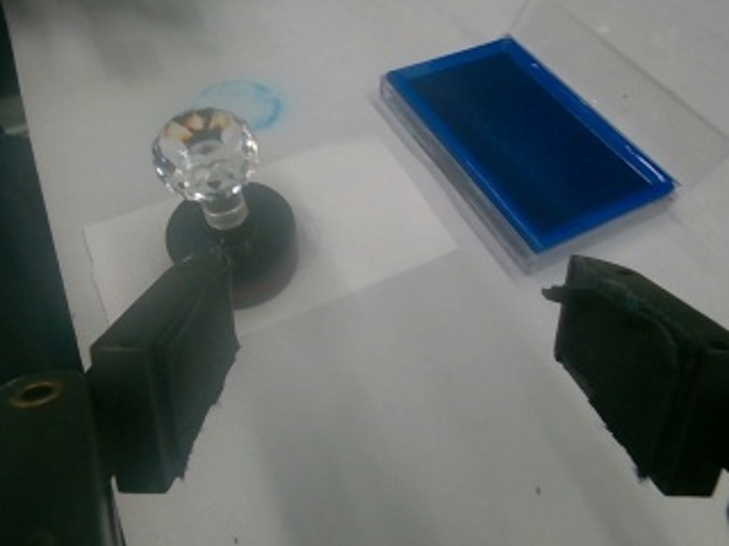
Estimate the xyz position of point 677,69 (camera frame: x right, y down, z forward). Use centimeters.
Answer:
(19.5, -12.7, 30.9)

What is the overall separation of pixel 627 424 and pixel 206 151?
0.14 metres

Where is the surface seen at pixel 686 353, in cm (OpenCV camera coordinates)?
(4.5, 1.1, 7.0)

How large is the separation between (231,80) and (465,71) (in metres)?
0.14

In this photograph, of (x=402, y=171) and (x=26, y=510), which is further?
(x=402, y=171)

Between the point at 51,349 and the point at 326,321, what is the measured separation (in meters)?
0.12

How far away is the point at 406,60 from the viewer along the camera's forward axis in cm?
30.2

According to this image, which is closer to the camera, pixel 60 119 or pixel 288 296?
pixel 288 296

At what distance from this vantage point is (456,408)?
0.611 feet

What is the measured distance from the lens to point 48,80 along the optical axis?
0.28m

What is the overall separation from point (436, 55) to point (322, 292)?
0.599 ft

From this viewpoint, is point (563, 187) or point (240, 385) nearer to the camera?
point (240, 385)

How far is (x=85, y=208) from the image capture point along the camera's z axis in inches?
9.13

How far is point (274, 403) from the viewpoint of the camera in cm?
18.4

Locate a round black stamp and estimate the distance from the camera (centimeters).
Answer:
(228, 233), 19.0 centimeters

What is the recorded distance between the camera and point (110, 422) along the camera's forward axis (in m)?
0.07

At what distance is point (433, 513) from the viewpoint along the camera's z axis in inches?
6.54

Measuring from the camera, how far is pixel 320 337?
0.20 metres
